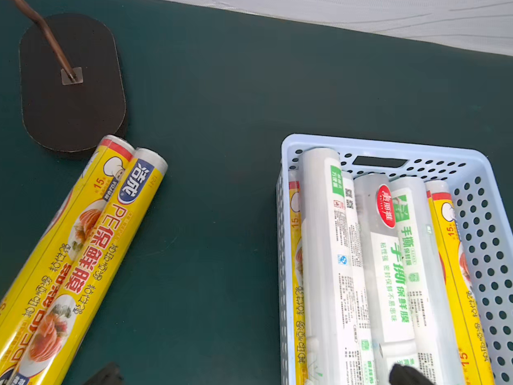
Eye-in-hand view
For horizontal centring in the image, the pale-blue basket at 381,147 has to move to the left.
Which way the pale-blue basket at 381,147 moves to reach the bronze hook stand at 73,78, left or right in the image: left.
In image terms, the vertical direction the pale-blue basket at 381,147 must move to reach the bronze hook stand at 73,78 is up.
